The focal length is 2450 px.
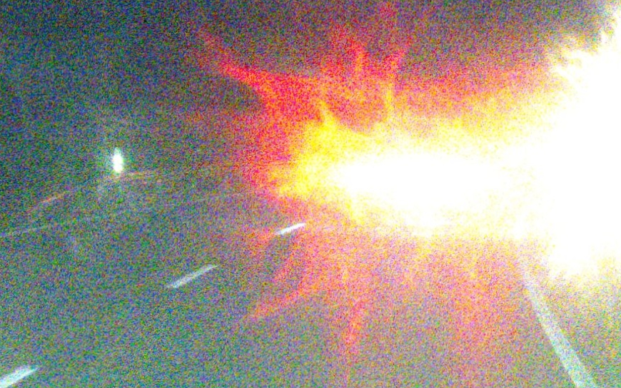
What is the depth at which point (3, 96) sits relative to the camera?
179ft

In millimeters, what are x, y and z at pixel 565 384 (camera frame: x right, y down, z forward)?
(1514, 1123, 14515)

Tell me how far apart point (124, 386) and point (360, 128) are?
14272 millimetres

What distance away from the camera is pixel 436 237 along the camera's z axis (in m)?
28.2

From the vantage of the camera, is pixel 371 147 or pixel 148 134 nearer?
pixel 371 147

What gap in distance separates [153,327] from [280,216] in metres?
9.98

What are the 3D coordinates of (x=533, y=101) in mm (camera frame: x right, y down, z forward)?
(2560, -1052, 28049)

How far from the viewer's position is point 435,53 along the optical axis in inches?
1107

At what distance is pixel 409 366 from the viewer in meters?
15.6

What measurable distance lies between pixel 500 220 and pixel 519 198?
1.12ft

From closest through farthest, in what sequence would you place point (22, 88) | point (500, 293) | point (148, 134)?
1. point (500, 293)
2. point (148, 134)
3. point (22, 88)

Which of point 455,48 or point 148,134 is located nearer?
point 455,48

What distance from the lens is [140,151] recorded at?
159 ft

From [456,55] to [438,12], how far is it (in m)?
0.53

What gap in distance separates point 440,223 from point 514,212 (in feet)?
2.82

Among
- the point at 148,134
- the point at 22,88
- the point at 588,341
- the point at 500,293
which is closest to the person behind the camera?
the point at 588,341

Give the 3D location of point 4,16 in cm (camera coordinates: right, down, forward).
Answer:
(-677, -390, 5428)

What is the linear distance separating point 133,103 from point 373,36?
31336 millimetres

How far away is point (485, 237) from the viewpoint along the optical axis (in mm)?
28241

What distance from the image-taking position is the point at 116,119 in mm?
58905

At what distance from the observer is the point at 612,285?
20.9m

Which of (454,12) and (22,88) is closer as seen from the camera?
(454,12)

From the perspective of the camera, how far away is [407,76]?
28192mm
